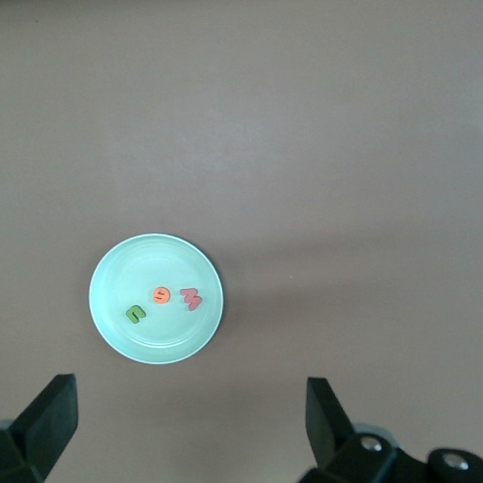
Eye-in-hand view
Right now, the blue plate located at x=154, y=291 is 17.2 in from the gripper tips.
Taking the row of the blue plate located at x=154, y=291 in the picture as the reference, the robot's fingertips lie below it.
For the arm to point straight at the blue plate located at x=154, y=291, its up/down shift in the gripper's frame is 2.5 in down.
